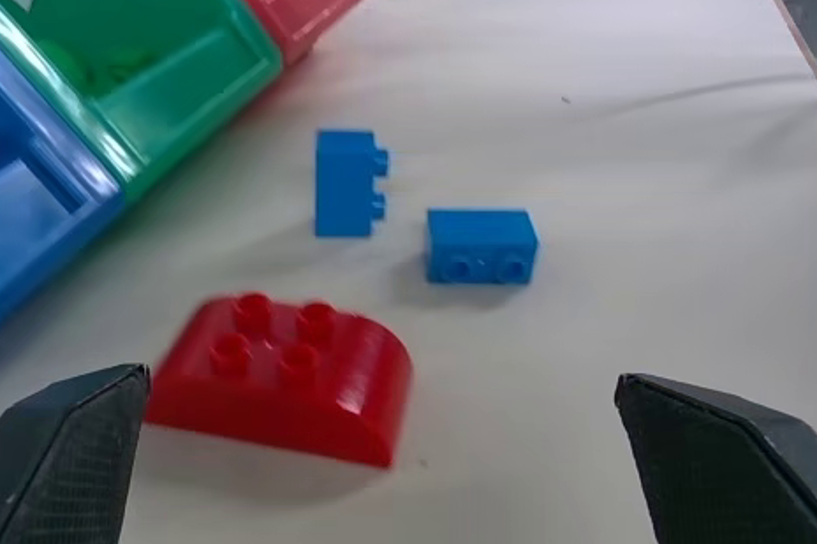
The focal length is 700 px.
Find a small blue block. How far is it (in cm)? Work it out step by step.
Pixel: (474, 245)
Endpoints: (429, 245), (538, 248)
Span in pixels = sqrt((538 - 429)**2 + (248 - 245)**2) = 109 px
Real span ~ 3.1 cm
Depth = focal length * real span / span in pixels = 700 * 3.1 / 109 = 19.9 cm
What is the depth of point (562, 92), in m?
0.317
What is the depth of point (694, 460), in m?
0.083
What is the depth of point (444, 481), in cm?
15.0
